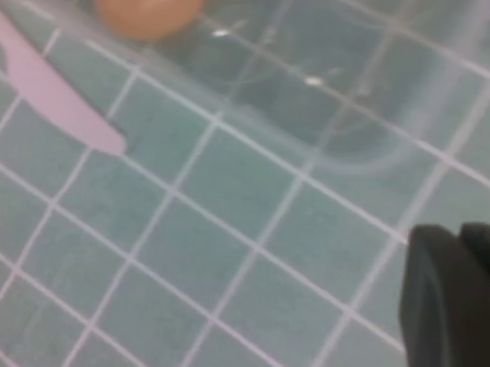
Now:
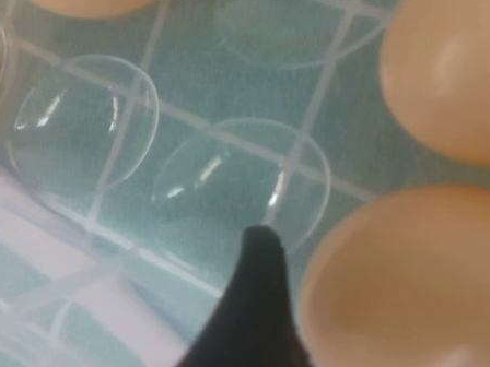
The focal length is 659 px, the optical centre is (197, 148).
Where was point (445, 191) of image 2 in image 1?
out of view
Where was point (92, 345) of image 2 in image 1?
out of view
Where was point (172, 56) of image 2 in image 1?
out of view
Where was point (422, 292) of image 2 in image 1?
out of view
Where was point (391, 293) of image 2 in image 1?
out of view
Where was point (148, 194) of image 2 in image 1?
out of view
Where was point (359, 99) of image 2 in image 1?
out of view
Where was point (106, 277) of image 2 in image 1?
out of view
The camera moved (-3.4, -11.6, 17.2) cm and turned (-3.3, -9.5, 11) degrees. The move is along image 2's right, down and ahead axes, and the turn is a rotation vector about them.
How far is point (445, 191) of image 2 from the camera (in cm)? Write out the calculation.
Match in image 1: out of view, so can't triangulate
Depth by eye ≈ 11.8 cm
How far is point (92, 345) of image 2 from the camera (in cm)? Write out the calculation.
Match in image 1: out of view, so can't triangulate
Depth by eye ≈ 19.2 cm
